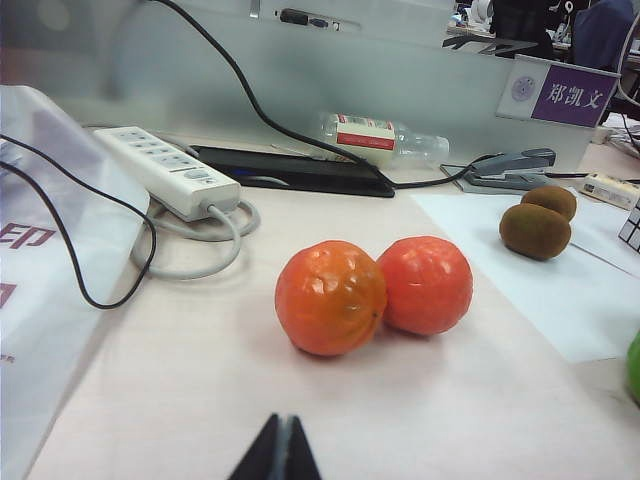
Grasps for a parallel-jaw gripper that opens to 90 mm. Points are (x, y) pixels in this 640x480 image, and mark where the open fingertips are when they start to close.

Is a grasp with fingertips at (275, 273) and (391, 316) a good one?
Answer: Yes

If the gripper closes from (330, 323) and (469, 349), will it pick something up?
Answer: No

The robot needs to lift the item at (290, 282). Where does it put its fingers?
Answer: [[265, 284], [396, 312]]

